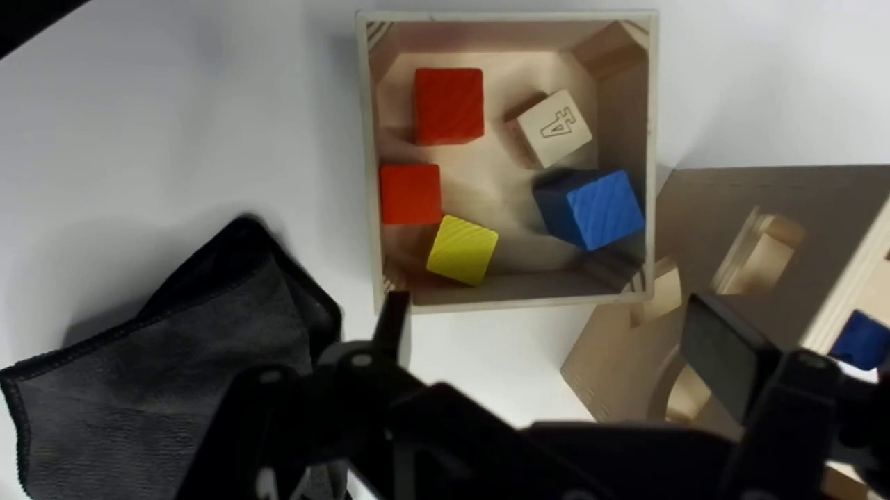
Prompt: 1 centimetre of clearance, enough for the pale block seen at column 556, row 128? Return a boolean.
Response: false

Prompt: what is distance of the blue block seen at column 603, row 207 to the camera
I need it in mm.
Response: 240 millimetres

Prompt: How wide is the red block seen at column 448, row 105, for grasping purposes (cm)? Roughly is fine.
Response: 3 centimetres

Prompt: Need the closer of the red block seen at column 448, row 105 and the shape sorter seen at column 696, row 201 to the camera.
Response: the red block

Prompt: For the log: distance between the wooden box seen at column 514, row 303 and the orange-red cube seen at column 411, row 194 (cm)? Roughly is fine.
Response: 7 centimetres

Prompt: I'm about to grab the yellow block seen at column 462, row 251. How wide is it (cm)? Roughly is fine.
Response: 3 centimetres

